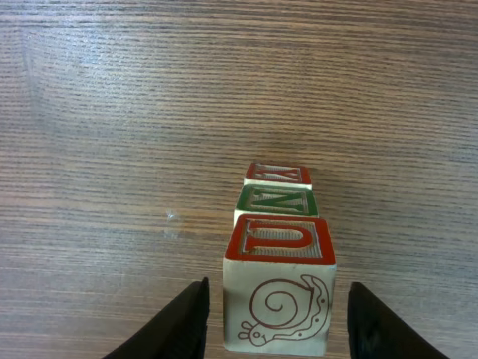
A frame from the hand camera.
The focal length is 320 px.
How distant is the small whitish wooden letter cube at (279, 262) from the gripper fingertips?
1.6 centimetres
